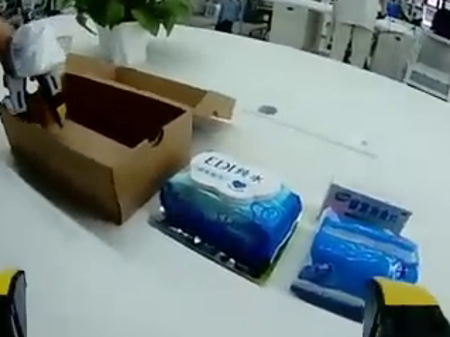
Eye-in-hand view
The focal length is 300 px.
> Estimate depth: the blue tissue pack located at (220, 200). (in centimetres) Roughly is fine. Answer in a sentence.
Looking through the camera, the blue tissue pack located at (220, 200) is about 30 centimetres away.
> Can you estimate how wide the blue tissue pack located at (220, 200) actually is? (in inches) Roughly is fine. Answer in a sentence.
Width-wise, the blue tissue pack located at (220, 200) comes in at 4 inches.
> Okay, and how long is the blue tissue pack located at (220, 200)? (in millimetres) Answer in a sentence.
Measured end to end, the blue tissue pack located at (220, 200) is approximately 144 millimetres.
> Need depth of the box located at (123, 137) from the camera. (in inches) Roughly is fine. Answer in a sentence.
The box located at (123, 137) appears at a camera distance of 19 inches.
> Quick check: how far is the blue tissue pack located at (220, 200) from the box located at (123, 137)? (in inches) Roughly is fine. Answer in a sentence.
Taking depth into account, the blue tissue pack located at (220, 200) and the box located at (123, 137) are 10 inches apart.
